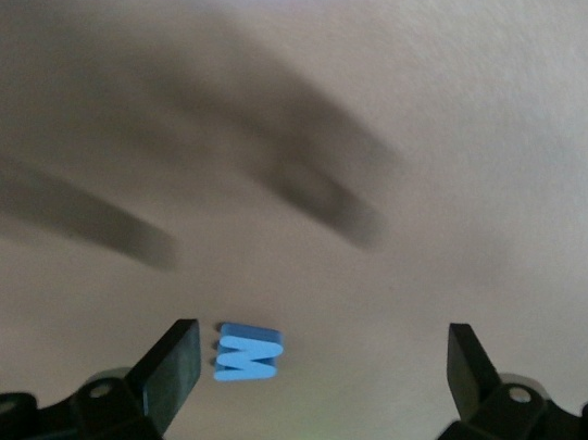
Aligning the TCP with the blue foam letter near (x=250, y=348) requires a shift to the left.
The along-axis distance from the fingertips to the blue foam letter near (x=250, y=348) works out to 4.2 centimeters.
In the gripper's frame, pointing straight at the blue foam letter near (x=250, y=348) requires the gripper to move down.
